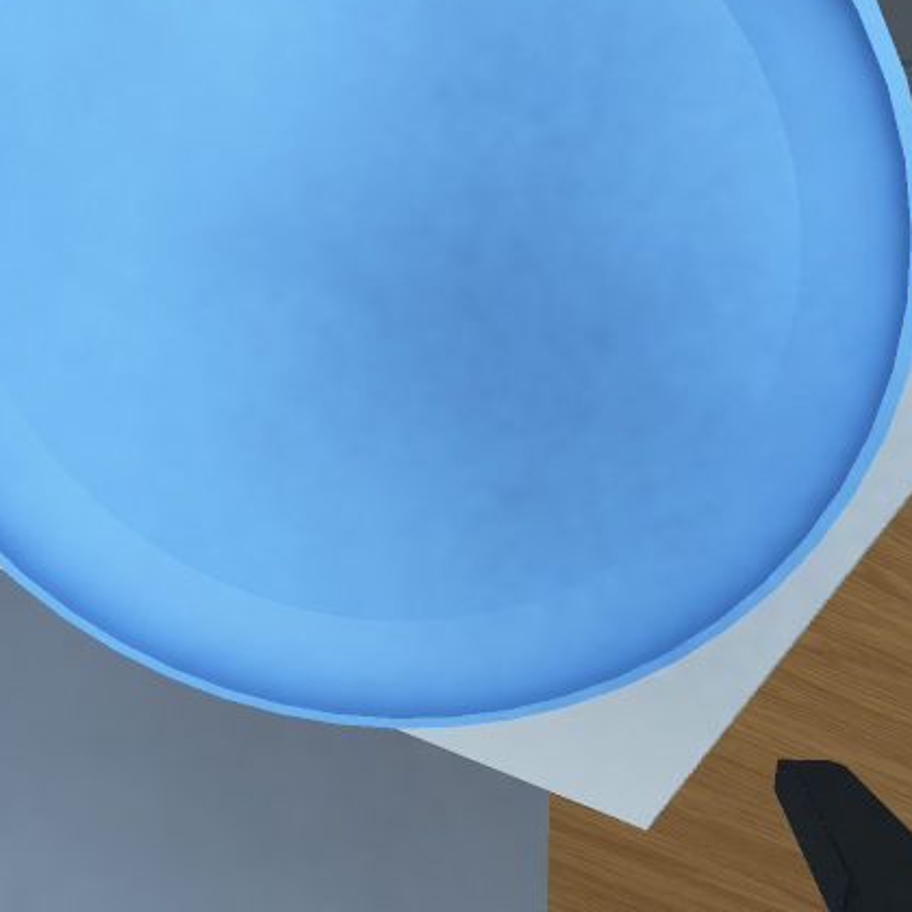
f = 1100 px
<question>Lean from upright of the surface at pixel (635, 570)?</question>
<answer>67°</answer>
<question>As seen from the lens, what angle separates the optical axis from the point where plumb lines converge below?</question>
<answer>31°</answer>
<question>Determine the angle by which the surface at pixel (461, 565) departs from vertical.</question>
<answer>90°</answer>
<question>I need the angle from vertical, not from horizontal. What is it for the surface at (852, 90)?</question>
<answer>48°</answer>
